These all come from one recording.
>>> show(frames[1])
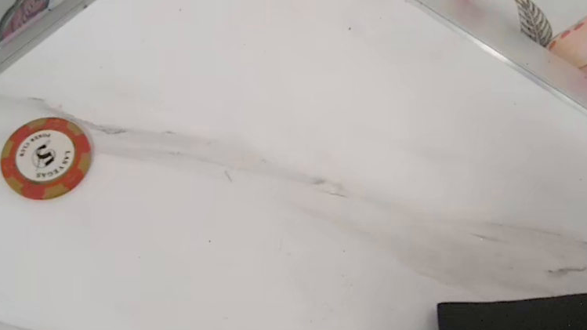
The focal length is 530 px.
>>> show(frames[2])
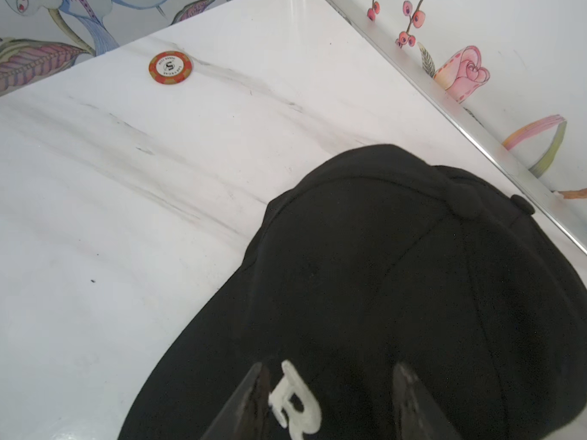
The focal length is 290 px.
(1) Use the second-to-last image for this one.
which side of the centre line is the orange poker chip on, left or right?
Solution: left
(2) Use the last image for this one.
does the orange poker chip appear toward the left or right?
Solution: left
